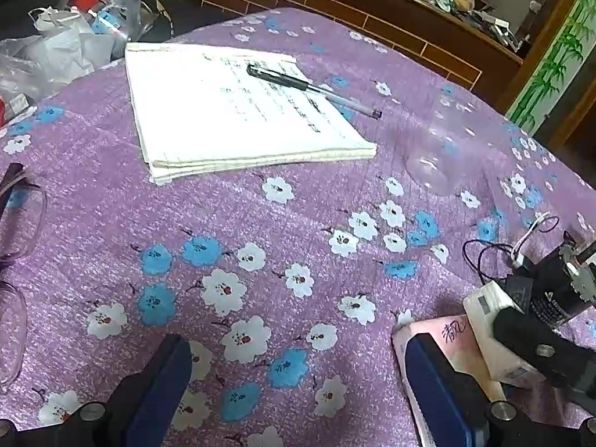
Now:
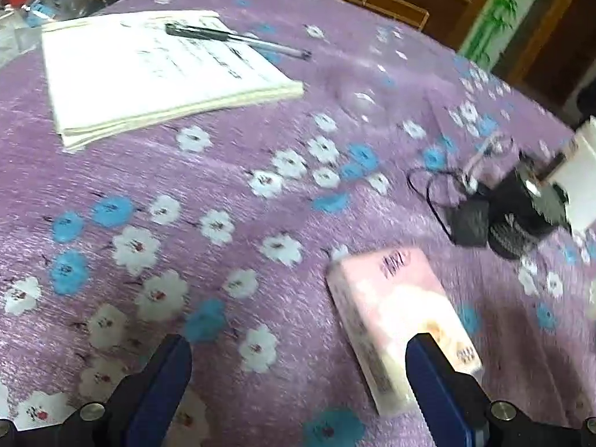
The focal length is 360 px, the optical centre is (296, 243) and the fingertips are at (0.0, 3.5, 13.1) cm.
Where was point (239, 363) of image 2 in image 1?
[314, 407]
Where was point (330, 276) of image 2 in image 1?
[396, 337]
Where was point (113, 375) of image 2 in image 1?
[196, 407]
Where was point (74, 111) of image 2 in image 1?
[162, 142]
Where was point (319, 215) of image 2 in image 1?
[390, 279]
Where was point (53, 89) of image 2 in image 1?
[139, 114]
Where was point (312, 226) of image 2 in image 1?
[384, 290]
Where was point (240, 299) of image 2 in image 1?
[321, 350]
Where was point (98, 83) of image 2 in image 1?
[185, 117]
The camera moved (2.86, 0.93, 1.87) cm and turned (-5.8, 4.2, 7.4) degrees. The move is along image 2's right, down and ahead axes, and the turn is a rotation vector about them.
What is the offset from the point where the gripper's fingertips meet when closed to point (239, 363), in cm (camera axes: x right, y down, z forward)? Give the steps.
In image 1: (314, 407)
Lens distortion: too large to triangulate
Estimated depth ≈ 14.1 cm
Right of the camera ≈ -2.4 cm
Down from the camera ≈ 4.9 cm
Offset = (right, down, depth) - fingertips = (-2.4, 4.9, 14.1) - (0.0, 3.5, 13.1) = (-2.4, 1.4, 1.0) cm
If I closed now, would that point be between the fingertips? maybe
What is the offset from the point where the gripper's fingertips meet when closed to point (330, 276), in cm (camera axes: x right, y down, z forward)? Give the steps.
In image 1: (396, 337)
Lens distortion: too large to triangulate
Estimated depth ≈ 17.0 cm
Right of the camera = (x - centre x) · depth / focal length = (330 - 296) · 17.0 / 360 = 1.6 cm
Down from the camera = (y - centre y) · depth / focal length = (276 - 243) · 17.0 / 360 = 1.6 cm
Offset = (right, down, depth) - fingertips = (1.6, 1.6, 17.0) - (0.0, 3.5, 13.1) = (1.6, -1.9, 3.9) cm
If I closed now, would that point be between the fingertips? no
